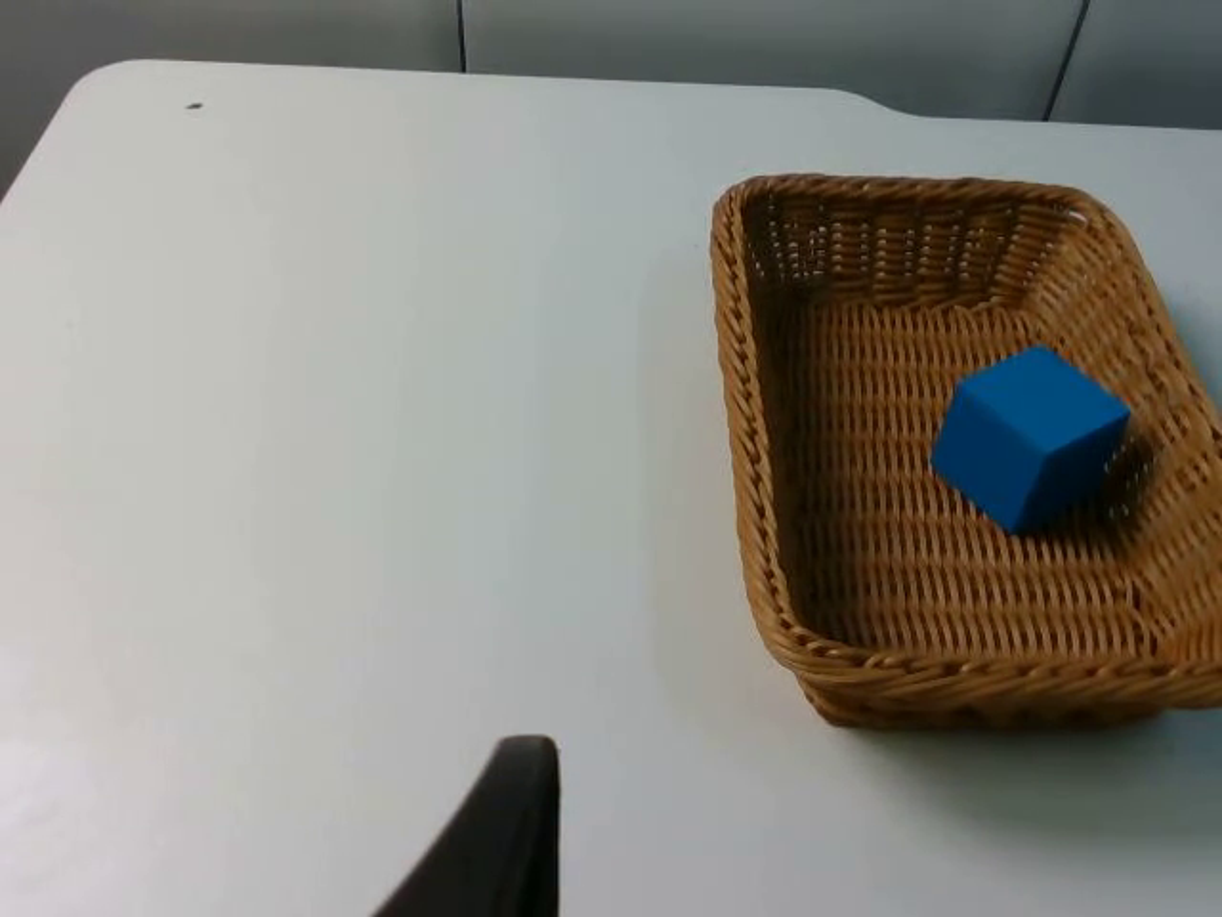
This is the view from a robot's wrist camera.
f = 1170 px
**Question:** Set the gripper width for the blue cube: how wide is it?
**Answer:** Approximately 3.1 inches.

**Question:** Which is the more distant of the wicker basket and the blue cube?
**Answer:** The wicker basket.

